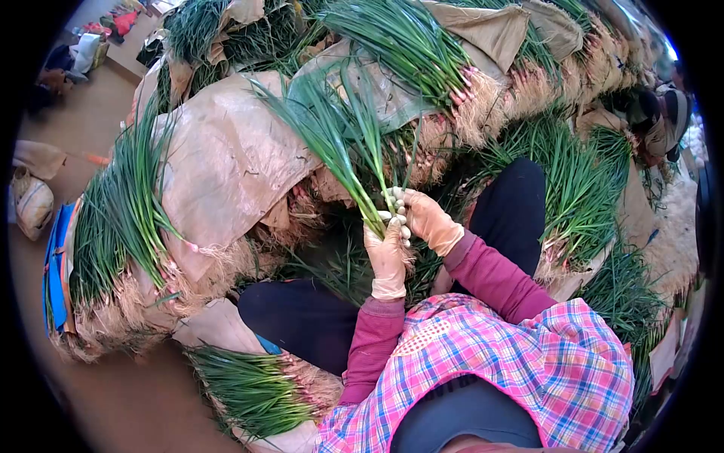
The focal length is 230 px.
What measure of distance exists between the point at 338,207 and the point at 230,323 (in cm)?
53.3

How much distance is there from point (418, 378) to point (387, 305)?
151mm

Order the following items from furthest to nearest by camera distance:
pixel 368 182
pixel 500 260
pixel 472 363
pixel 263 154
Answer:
pixel 368 182 > pixel 263 154 > pixel 500 260 > pixel 472 363

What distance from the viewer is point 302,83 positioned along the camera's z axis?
1.764 ft

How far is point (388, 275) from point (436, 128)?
0.39 m

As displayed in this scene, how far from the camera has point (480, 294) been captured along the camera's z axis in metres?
0.37

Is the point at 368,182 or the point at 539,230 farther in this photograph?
the point at 368,182

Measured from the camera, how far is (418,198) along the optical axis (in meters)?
0.42

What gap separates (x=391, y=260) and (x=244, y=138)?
1.445 ft

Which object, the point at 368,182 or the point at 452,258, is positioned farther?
the point at 368,182

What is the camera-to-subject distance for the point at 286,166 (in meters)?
0.49

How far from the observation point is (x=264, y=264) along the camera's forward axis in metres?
0.60

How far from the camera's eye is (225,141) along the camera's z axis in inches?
19.94

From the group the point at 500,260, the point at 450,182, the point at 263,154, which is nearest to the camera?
the point at 500,260

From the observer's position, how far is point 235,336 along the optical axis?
2.040ft

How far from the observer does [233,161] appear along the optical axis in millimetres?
509

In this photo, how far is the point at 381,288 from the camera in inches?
15.07

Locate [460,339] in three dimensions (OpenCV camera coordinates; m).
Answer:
(0.133, 0.162, 0.263)

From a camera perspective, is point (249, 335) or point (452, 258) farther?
point (249, 335)

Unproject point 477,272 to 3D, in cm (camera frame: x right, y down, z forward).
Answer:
(20.4, 9.3, 36.6)

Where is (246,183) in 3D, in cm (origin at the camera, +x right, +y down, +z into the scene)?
(-28.0, -8.9, 50.7)

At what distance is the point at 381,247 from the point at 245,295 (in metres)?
0.26

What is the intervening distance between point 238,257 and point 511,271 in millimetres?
590
